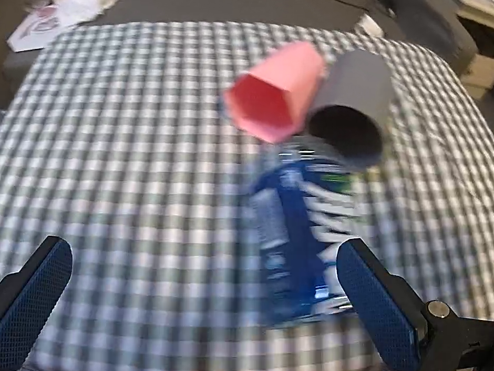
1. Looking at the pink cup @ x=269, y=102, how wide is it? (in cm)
Looks like 6.1 cm.
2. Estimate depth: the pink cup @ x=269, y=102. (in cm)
25.9 cm.
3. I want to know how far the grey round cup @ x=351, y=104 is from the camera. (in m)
Somewhere near 0.215 m.
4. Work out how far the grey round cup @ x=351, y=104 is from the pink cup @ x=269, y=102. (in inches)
I get 2.7 in.
